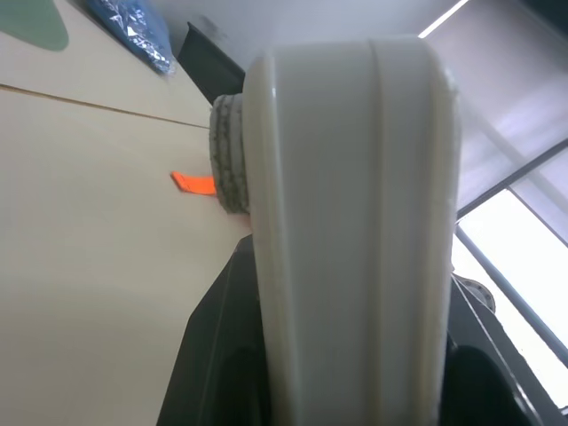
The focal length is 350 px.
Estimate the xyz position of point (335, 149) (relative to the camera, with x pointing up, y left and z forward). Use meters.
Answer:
(0.011, -0.008, 0.057)

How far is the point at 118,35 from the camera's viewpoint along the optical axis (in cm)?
46.5

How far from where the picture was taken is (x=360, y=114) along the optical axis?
0.185 ft

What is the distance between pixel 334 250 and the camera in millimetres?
58

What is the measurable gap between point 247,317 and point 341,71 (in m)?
0.045

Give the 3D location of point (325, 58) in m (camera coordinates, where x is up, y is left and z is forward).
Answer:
(0.026, -0.007, 0.057)

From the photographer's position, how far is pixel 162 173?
1.018 feet

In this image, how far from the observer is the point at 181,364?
5.9cm

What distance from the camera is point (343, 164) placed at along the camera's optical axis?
0.188ft

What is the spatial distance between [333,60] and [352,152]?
1.5 centimetres

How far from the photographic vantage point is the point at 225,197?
6.4cm

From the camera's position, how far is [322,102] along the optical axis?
0.056 metres

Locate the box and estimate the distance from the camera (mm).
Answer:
(355, 231), 58 mm
